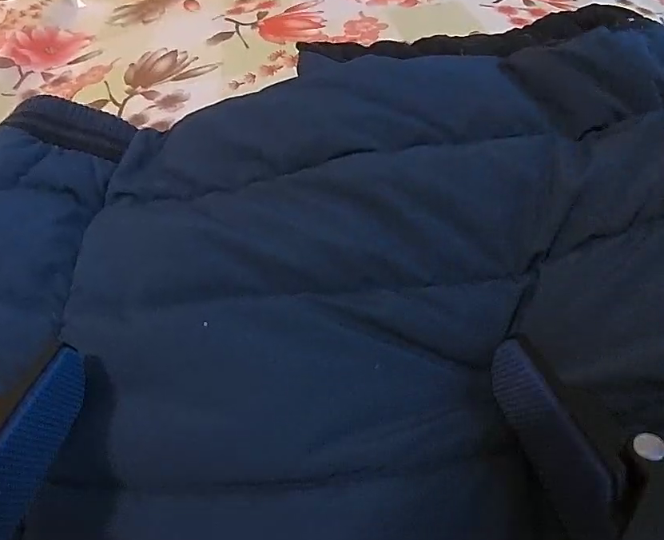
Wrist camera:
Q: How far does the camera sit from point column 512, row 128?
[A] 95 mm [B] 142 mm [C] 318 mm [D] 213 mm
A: B
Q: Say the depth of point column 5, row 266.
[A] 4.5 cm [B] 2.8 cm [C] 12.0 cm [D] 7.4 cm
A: C
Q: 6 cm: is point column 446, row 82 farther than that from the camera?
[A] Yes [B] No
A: A
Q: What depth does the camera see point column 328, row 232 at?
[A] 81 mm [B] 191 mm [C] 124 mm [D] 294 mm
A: C
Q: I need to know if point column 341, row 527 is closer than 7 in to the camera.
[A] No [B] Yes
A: B
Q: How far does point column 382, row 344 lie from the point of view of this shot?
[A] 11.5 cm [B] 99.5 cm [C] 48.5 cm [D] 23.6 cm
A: A
